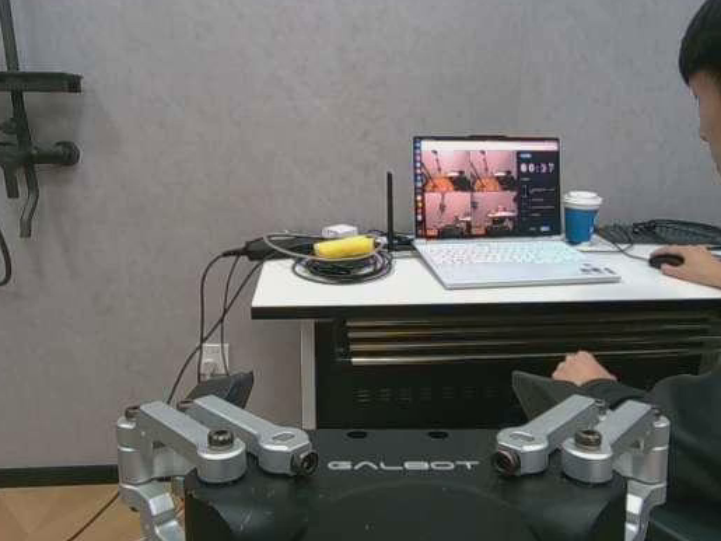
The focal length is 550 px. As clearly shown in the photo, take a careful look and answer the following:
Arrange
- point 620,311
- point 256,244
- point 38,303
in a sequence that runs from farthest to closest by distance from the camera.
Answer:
point 38,303 > point 256,244 > point 620,311

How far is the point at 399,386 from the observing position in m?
1.339

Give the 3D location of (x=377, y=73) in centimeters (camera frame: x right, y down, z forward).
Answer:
(4.1, -47.4, 131.0)

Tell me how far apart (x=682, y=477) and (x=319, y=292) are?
62.3 centimetres

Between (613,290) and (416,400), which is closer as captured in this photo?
(613,290)

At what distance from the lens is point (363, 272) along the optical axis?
1.063 meters

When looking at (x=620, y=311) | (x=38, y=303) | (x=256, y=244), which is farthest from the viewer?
(x=38, y=303)

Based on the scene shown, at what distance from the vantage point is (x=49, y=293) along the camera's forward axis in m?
1.403

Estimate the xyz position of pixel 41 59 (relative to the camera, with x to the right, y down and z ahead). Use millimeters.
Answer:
(-736, -486, 1242)

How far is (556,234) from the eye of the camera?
125.1 cm

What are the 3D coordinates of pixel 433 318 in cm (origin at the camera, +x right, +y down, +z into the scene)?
(13.1, 8.7, 99.5)

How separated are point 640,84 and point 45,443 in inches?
72.89

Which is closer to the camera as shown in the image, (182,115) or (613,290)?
(613,290)

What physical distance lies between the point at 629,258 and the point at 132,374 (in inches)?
50.27

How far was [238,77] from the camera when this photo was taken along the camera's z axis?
4.226 ft

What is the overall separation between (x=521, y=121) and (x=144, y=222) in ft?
3.209

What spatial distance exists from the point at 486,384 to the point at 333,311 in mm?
598

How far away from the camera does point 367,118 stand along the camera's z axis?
1.340 meters

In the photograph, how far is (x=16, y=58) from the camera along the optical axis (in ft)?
3.911

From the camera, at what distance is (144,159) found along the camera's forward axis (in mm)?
1325

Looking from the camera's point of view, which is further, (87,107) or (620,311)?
(87,107)

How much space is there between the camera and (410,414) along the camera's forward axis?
1363mm

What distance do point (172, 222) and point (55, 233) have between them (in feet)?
0.959
